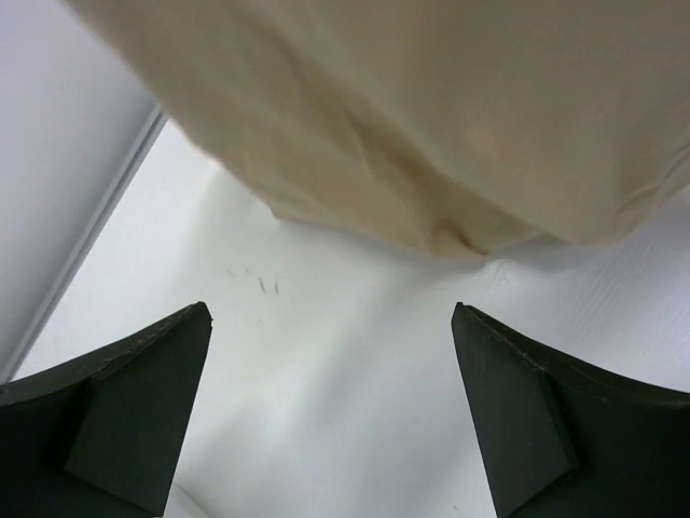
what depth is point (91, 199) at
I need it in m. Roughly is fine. 0.51 m
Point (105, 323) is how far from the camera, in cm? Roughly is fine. 49 cm
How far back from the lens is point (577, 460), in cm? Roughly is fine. 7 cm
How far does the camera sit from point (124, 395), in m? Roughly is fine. 0.09 m
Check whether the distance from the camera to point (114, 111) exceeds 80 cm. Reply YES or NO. NO
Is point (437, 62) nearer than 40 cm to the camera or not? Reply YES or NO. YES
